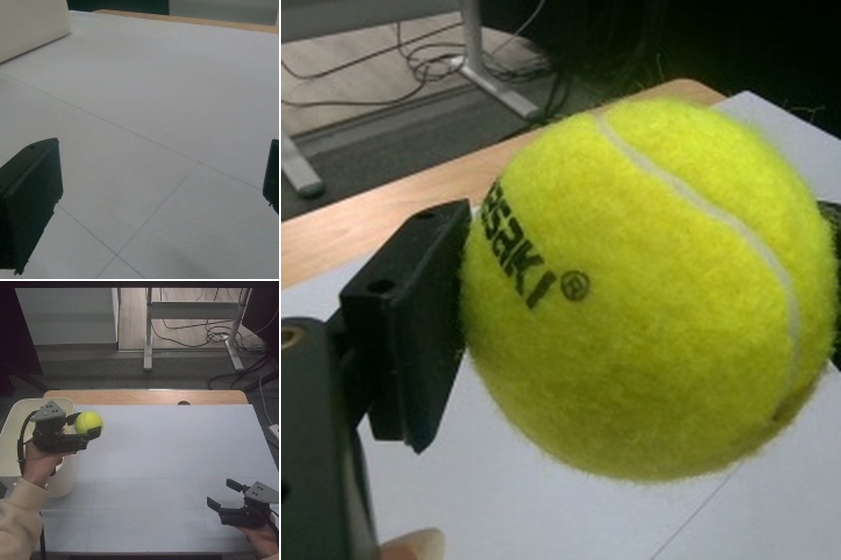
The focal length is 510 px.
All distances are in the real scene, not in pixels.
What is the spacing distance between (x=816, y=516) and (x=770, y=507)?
27 millimetres

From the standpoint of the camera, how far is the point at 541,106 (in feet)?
6.26

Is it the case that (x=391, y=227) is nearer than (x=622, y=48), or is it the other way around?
(x=391, y=227)

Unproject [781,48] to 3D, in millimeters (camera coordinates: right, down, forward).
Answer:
(571, -602, 1259)

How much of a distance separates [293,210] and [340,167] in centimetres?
22.4

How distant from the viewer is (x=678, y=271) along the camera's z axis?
0.231ft

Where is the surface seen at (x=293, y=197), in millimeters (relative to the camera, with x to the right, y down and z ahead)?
(-745, -233, 1488)

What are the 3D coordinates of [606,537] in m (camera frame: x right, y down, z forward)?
(0.025, 0.139, 0.271)

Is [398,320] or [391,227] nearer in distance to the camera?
[398,320]

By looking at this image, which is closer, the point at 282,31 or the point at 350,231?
the point at 350,231

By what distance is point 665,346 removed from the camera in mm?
71

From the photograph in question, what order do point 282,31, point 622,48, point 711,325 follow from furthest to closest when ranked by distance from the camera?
point 622,48
point 282,31
point 711,325

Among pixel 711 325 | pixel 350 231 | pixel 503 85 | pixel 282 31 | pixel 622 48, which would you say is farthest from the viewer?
pixel 503 85

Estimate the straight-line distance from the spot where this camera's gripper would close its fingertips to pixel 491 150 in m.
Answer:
0.48

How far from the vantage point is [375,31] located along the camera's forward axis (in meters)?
2.31

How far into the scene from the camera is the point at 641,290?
0.07 metres

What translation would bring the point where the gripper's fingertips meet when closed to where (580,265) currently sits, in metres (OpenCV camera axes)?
(-0.012, 0.002, -0.032)

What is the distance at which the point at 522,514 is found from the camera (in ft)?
0.91

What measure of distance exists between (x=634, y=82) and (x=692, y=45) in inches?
8.13

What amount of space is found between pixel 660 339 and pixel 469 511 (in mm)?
246

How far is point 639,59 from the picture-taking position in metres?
1.53

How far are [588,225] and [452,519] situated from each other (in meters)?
0.25

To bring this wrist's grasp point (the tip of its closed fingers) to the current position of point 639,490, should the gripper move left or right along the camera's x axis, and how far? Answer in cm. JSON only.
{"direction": "right", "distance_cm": 3.1}

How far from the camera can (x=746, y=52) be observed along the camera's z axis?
53.52 inches

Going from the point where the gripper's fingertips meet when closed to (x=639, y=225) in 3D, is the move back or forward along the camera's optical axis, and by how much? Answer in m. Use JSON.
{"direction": "back", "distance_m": 0.035}

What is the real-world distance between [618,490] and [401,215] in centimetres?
31.4

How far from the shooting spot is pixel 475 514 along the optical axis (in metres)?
0.28
